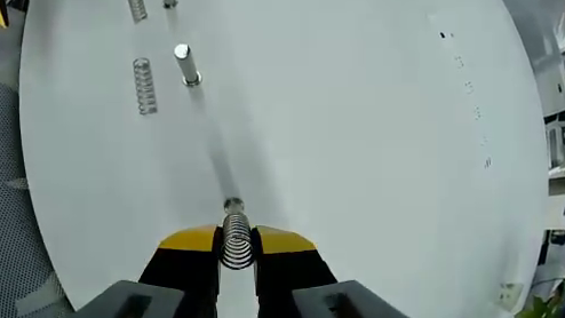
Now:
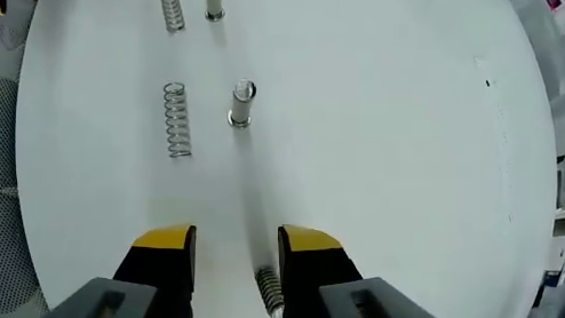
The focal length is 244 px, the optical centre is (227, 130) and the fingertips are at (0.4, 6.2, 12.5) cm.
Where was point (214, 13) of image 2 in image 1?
[169, 2]
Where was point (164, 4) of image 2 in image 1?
[130, 0]
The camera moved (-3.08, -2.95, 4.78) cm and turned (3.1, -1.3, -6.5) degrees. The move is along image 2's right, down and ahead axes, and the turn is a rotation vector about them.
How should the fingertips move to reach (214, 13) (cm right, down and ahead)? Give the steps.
In image 1: (169, 2)
Lens distortion: too large to triangulate
Estimated depth: about 18.8 cm
Right of the camera: about -1.1 cm
Down from the camera: about -9.9 cm
From the fingertips = (right, down, depth) - fingertips = (-1.1, -9.9, 18.8) - (0.4, 6.2, 12.5) = (-1.5, -16.1, 6.3) cm
Between the fingers? no
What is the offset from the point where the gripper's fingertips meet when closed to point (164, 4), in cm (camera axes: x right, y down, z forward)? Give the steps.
In image 1: (130, 0)
Lens distortion: too large to triangulate
Estimated depth: about 19.4 cm
Right of the camera: about -5.7 cm
Down from the camera: about -11.4 cm
From the fingertips = (right, down, depth) - fingertips = (-5.7, -11.4, 19.4) - (0.4, 6.2, 12.5) = (-6.1, -17.6, 6.9) cm
Between the fingers? no
